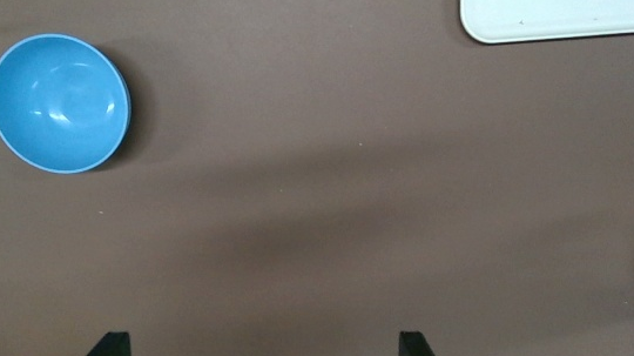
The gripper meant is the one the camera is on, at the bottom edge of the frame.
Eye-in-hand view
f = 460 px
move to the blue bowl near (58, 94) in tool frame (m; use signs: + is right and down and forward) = -0.238, -0.113, 0.319
